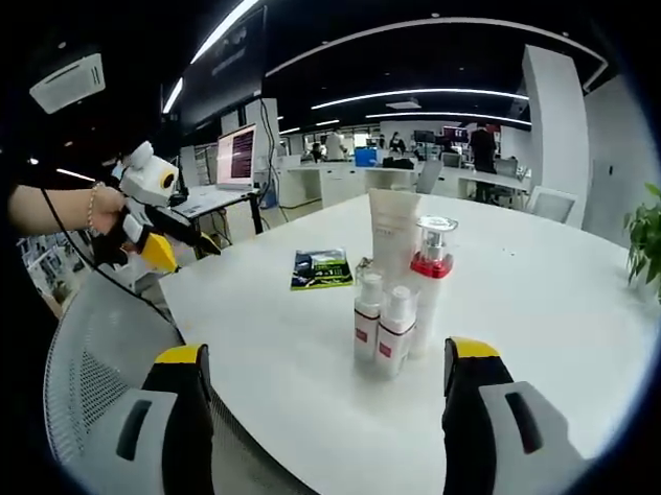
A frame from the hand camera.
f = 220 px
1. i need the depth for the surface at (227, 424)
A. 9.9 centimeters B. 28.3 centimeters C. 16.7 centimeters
C
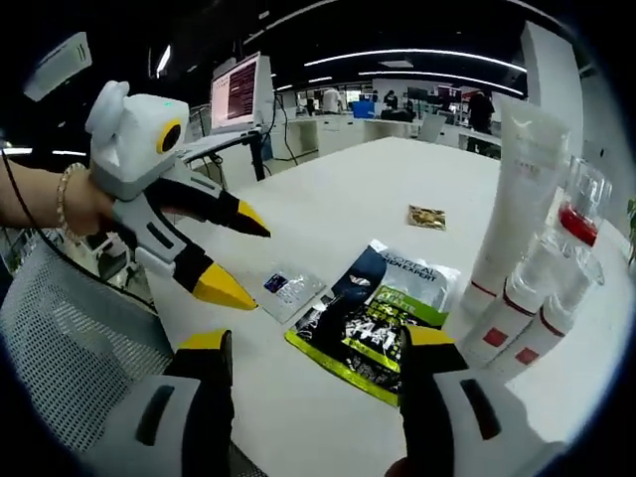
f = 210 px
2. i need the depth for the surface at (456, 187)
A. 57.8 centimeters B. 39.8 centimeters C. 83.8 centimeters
B
